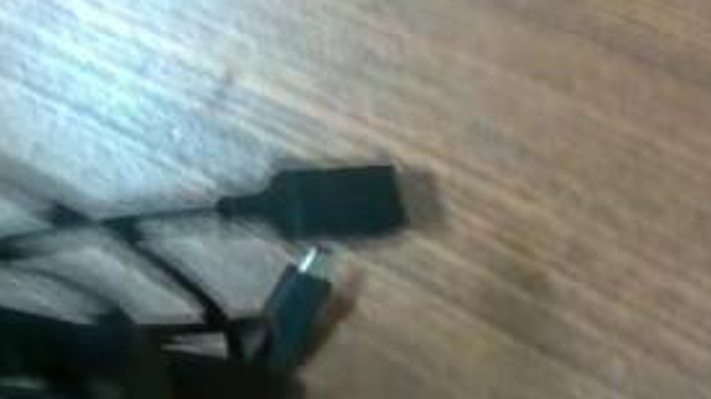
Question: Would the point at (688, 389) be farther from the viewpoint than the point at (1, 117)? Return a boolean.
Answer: False

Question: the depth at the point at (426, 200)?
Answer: 20.7 cm

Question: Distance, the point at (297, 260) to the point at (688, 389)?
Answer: 9.2 cm

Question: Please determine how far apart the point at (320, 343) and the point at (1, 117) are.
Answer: 11.1 cm

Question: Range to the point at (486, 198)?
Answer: 20.4 cm

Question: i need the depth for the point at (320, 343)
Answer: 20.5 cm

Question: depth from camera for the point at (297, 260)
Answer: 20.9 cm

